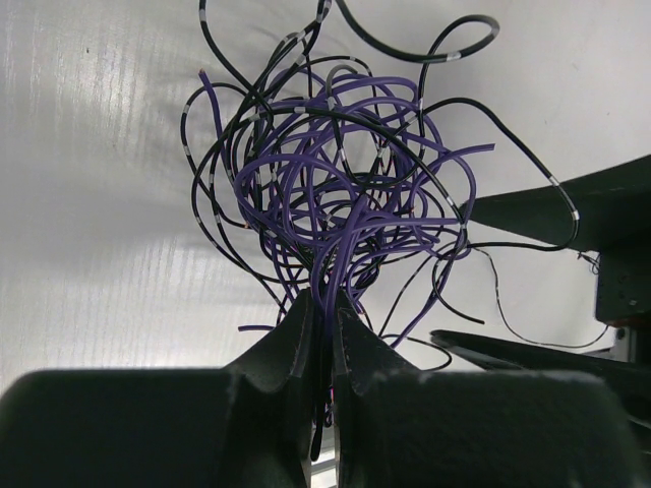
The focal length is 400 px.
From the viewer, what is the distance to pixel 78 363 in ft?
0.554

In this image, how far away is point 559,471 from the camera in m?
0.027

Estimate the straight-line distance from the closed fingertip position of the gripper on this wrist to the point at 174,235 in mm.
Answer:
65

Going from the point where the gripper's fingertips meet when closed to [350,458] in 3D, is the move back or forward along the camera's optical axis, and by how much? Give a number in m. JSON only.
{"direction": "back", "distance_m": 0.088}

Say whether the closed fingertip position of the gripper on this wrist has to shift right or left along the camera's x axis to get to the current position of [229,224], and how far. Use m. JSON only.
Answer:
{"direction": "left", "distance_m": 0.037}

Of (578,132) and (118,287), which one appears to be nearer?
(118,287)

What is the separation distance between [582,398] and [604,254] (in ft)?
0.675

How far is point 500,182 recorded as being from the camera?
0.280 m

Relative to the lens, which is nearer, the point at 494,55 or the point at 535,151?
the point at 494,55

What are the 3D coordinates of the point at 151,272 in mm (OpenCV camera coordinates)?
(-69, 8, 170)

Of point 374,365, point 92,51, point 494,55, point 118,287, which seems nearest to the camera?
point 374,365

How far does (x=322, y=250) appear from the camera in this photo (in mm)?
141

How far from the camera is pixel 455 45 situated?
213 mm

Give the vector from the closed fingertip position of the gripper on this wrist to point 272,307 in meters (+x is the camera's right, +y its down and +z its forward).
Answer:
(-0.020, 0.011, 0.062)

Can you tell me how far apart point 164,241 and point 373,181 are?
91 mm

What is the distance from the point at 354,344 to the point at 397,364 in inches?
0.49

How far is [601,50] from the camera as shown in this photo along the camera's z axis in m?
0.294

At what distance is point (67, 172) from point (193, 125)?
4.8 cm

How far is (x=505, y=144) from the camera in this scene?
0.878 feet

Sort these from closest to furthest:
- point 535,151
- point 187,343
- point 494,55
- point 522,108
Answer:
point 187,343, point 494,55, point 522,108, point 535,151

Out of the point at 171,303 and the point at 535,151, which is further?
the point at 535,151

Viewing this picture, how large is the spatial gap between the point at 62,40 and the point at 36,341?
11.0 cm

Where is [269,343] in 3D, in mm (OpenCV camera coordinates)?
(-10, 21, 93)

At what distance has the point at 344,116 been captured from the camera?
0.472ft

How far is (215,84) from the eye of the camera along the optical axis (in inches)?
6.04

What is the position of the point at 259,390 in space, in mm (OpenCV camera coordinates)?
(-5, 14, 40)

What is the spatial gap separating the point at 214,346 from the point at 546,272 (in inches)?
12.92
